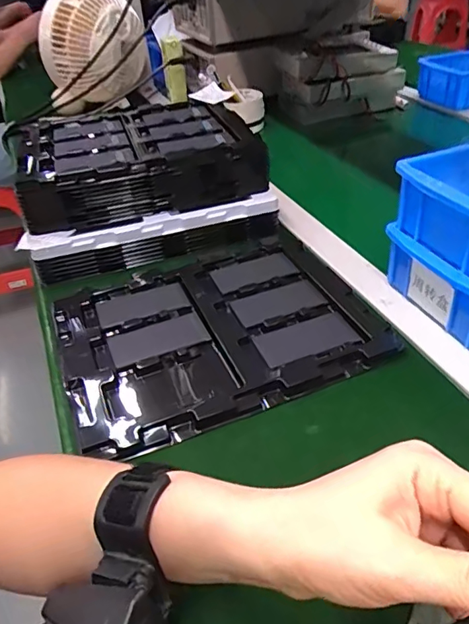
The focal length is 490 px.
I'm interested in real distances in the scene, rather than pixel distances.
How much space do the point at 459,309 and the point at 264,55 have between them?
753 mm

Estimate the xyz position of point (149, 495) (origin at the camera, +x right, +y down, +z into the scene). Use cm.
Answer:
(-4.1, 8.9, 23.8)

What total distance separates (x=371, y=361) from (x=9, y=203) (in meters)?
1.42

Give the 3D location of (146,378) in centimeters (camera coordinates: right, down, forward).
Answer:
(-7.5, 5.7, 42.1)

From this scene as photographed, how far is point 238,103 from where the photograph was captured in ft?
2.79

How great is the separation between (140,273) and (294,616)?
38.6 cm

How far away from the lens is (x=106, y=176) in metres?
0.53

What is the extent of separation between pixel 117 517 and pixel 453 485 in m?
0.15

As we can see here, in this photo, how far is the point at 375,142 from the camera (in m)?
0.96

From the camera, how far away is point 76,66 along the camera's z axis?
0.98 metres

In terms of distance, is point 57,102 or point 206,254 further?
point 57,102

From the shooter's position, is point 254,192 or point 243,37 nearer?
point 254,192

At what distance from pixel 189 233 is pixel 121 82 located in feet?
1.90

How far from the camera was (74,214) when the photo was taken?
1.729ft

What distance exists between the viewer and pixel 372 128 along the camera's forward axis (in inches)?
37.11

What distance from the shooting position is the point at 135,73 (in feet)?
3.24

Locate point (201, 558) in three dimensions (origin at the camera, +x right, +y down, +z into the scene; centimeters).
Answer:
(-1.5, 11.2, 22.1)

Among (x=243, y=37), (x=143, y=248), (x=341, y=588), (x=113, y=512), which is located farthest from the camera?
(x=243, y=37)

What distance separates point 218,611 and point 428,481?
149mm

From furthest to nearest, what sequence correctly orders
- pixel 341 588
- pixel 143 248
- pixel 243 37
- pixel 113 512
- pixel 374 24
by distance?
1. pixel 374 24
2. pixel 243 37
3. pixel 143 248
4. pixel 113 512
5. pixel 341 588

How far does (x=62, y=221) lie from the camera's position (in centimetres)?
52.4

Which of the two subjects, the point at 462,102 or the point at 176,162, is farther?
the point at 462,102

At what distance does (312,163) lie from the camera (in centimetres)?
98.5
